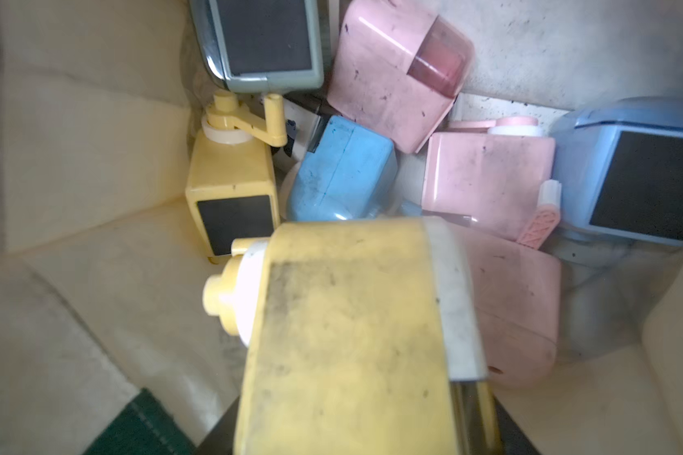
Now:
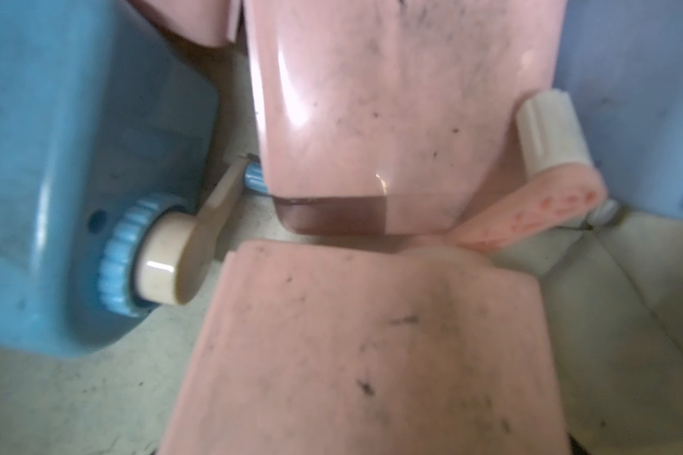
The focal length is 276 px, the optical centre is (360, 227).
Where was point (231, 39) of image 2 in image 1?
[424, 156]
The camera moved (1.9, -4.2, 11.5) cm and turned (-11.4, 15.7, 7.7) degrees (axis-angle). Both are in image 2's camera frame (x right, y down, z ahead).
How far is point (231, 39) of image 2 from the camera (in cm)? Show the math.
Same point in image 1: (424, 156)
Lens distortion: small, but non-square pixels can throw off triangulation
Depth: about 7.6 cm
